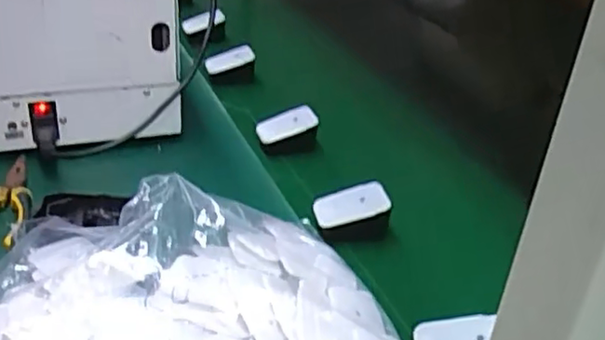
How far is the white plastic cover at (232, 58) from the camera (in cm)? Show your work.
Edges: (205, 68), (254, 52)
Real span ≈ 7.4 cm
Span in pixels = √((254 − 205)² + (68 − 52)²) = 52 px
Focal length ≈ 650 px
Distance = focal length × real span / span in pixels = 650 × 7.4 / 52 = 92.5 cm
